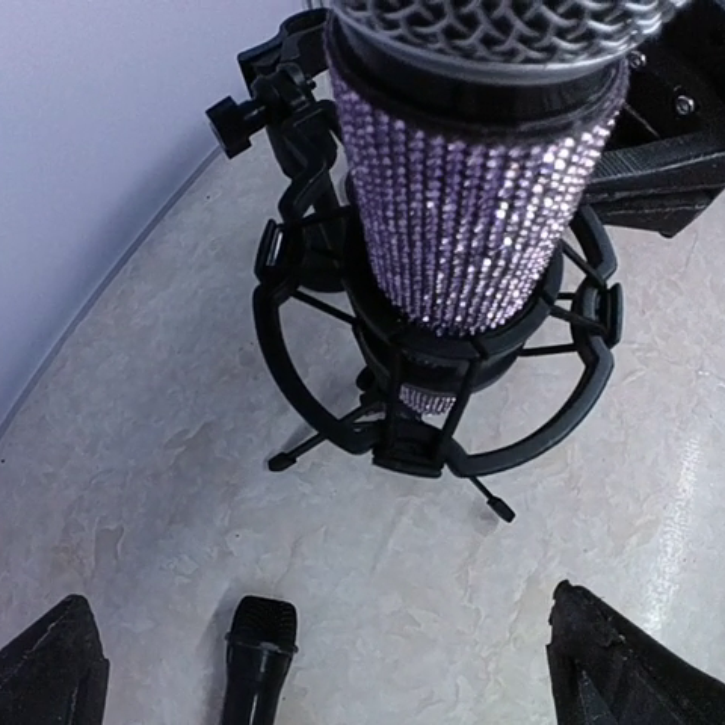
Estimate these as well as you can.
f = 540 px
### To tow the sparkly microphone at pixel 479,106 farther from the black microphone at pixel 262,638, which way should the robot drag it, right or left?
right

### Suppose a sound pulse were emitted from the camera. Which would it hit sooner, the black microphone at pixel 262,638 or the sparkly microphone at pixel 479,106?
the sparkly microphone

### If they were matching objects, which would take up more pixels in this wrist-camera shot, the sparkly microphone at pixel 479,106 or the black microphone at pixel 262,638?
the sparkly microphone

### Which would be the incorrect pick if the instruction was 'take the one on the right in this view', the sparkly microphone at pixel 479,106 or the black microphone at pixel 262,638?
the black microphone

